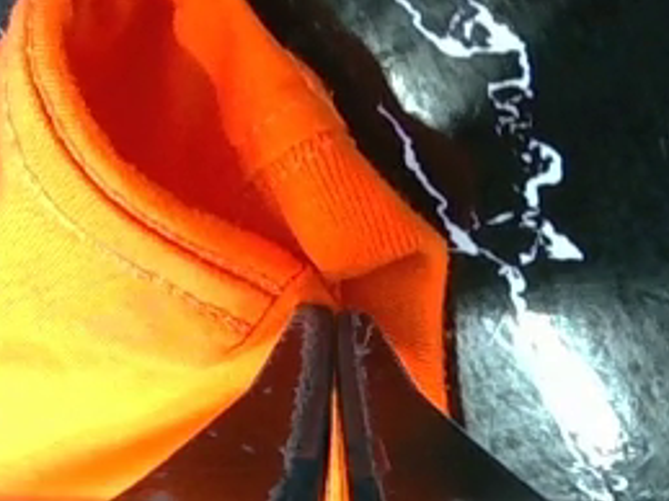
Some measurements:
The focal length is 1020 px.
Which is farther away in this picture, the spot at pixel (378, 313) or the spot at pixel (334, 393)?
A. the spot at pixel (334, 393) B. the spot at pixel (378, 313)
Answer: B
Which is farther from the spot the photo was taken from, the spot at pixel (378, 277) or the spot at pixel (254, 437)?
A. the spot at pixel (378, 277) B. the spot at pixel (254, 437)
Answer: A
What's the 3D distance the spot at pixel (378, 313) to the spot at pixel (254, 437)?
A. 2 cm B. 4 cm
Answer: B
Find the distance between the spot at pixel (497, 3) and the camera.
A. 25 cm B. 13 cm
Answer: B
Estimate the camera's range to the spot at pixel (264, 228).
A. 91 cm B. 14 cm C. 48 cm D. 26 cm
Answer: B
